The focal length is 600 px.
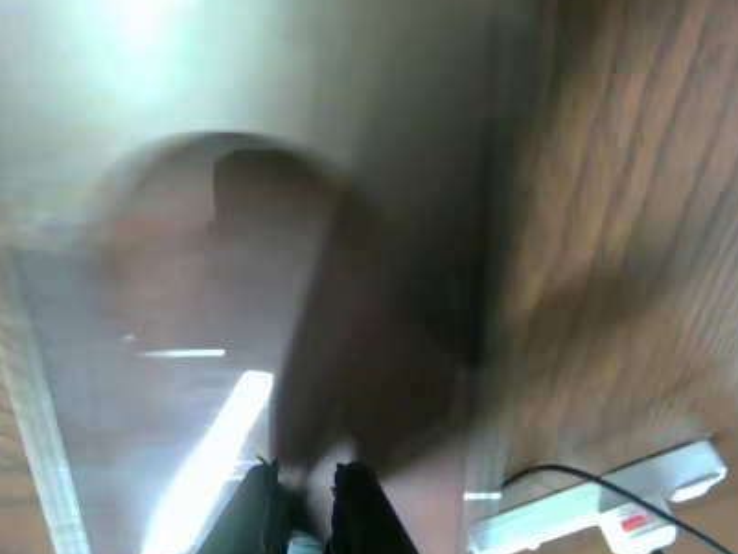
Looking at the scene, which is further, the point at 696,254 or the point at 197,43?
the point at 696,254

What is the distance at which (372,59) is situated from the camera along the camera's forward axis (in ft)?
0.382

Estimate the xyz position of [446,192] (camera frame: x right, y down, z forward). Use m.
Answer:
(0.019, -0.021, 0.155)

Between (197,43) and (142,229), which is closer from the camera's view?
(197,43)

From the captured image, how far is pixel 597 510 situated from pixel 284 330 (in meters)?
0.407

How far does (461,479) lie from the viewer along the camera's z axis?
37.6 centimetres

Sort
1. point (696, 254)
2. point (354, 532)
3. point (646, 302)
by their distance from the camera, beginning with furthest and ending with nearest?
1. point (646, 302)
2. point (696, 254)
3. point (354, 532)

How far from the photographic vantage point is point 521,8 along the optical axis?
0.120 metres

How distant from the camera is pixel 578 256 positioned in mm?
205

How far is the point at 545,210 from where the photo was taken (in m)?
0.177

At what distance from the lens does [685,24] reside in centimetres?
13.8

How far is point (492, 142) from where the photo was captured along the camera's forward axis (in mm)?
147

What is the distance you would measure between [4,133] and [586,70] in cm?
12.1

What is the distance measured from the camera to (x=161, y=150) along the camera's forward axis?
116 millimetres

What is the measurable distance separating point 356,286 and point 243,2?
9.1cm

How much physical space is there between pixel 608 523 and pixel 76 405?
44.5cm

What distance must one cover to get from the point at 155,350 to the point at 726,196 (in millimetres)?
184

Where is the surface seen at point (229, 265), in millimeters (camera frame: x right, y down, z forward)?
(-36, -3, 149)

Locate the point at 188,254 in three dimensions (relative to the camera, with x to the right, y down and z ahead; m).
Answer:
(-0.044, -0.005, 0.141)

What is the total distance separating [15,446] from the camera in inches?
7.35

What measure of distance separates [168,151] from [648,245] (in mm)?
166

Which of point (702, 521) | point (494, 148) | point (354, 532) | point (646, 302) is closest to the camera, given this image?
point (354, 532)
